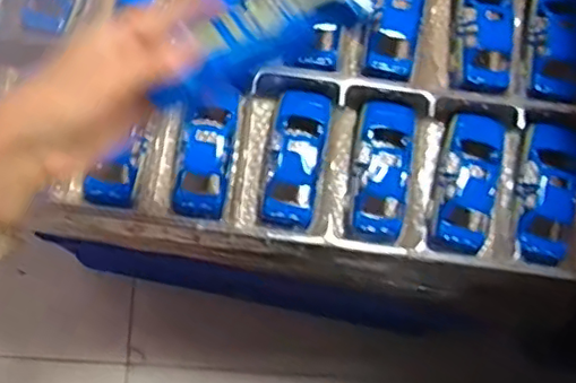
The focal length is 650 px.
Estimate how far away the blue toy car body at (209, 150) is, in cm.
59.1
